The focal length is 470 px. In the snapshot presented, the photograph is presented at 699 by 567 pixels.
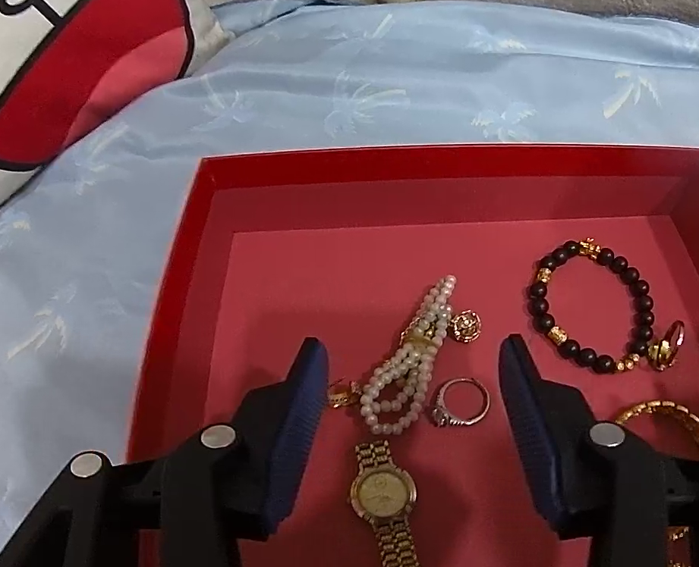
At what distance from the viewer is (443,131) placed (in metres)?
0.24

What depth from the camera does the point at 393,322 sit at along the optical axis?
0.638 ft

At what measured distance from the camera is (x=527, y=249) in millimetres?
207

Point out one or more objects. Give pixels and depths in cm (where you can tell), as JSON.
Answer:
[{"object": "pearl bracelet", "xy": [402, 377]}, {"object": "dark bead bracelet", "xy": [593, 308]}, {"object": "silver ring", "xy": [464, 402]}, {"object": "gold watch", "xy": [385, 498], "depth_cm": 15.0}]

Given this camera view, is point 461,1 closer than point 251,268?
No

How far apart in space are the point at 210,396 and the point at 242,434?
104mm

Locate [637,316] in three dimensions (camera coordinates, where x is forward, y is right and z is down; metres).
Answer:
(0.182, 0.128, 0.018)

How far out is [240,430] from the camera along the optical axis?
8.7 centimetres

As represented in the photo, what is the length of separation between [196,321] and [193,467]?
11.2 cm

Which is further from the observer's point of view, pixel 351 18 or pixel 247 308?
pixel 351 18

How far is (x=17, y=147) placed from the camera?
0.23 m

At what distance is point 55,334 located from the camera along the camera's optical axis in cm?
20.2

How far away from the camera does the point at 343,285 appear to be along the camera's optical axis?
0.21 meters

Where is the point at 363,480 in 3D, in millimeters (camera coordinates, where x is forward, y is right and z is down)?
(154, 3, 70)

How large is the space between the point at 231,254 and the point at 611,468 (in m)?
0.19

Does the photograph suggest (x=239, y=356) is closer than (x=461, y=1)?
Yes

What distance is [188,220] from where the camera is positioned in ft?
0.57

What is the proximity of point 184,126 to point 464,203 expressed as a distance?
0.573 ft
